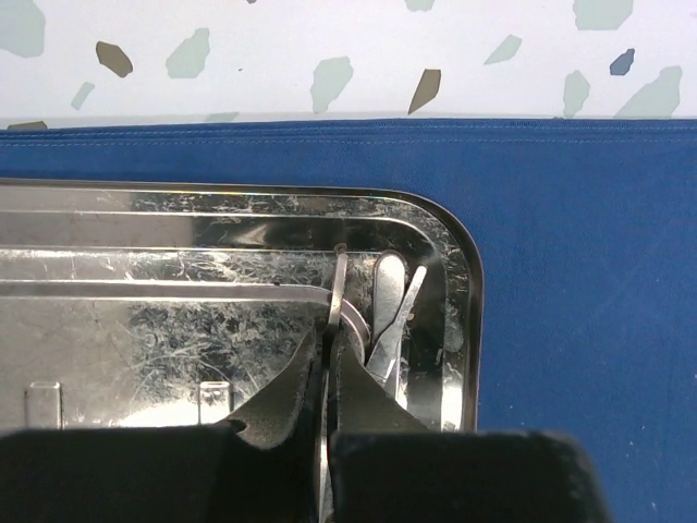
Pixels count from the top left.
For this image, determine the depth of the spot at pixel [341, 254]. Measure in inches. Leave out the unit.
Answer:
6.0
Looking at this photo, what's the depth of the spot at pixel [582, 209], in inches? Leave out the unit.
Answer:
6.2
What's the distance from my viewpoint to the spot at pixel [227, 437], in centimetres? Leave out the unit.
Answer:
3.4
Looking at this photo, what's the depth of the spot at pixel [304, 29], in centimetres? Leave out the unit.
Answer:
14.9
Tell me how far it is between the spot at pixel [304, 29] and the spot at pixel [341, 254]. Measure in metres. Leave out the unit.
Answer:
0.081
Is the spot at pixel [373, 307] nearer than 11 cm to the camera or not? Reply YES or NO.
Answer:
NO.
